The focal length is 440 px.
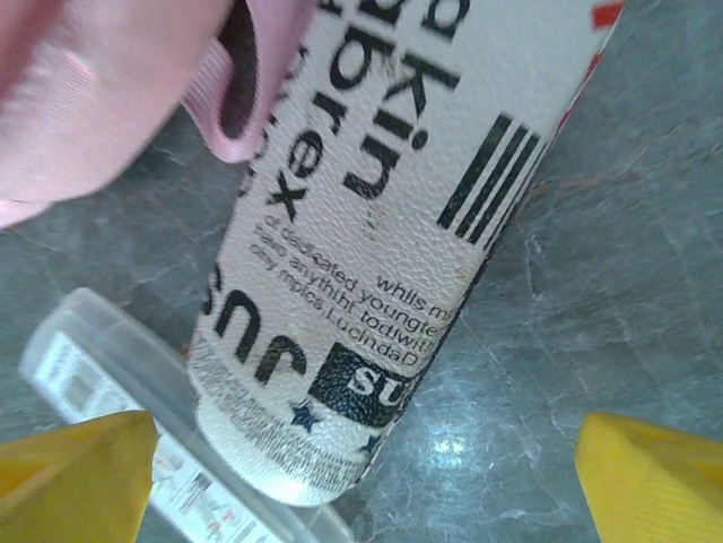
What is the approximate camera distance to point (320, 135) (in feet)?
0.307

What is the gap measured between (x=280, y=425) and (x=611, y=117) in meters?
0.110

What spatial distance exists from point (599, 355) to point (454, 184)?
67 millimetres

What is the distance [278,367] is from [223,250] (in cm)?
3.3

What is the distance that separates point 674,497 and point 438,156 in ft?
0.219

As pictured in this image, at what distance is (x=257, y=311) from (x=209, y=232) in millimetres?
51

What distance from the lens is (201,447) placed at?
14.4cm

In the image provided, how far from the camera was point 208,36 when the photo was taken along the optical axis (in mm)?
106

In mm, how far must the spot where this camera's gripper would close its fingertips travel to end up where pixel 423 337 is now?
24

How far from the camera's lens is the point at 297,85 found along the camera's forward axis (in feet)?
0.315

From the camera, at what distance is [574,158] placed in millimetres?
110

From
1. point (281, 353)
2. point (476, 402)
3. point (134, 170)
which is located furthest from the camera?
point (134, 170)

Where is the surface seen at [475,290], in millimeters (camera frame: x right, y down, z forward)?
(30, 6, 123)

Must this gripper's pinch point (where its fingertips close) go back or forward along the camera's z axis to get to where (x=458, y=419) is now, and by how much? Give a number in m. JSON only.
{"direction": "forward", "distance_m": 0.038}

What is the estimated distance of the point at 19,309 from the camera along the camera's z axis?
17.7 centimetres

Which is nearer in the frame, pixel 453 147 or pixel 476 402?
pixel 453 147

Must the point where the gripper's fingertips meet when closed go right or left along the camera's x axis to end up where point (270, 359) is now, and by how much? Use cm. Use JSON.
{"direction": "left", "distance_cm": 2.3}

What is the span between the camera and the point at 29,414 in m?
0.186

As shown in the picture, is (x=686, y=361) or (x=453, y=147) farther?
(x=686, y=361)

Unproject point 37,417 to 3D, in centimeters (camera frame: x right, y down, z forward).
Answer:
(-13.9, 6.4, 18.5)

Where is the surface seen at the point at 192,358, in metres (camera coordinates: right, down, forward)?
(-0.049, 0.025, 0.124)

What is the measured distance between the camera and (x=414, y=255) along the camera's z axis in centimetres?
8.9

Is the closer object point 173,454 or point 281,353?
point 281,353

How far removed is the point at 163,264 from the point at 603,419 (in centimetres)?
13.8

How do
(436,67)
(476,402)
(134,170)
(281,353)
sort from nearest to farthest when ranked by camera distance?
(436,67) < (281,353) < (476,402) < (134,170)

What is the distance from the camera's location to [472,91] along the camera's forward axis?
0.080m

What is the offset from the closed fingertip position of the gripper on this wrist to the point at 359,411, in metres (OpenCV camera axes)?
(-0.002, -0.003, 0.007)
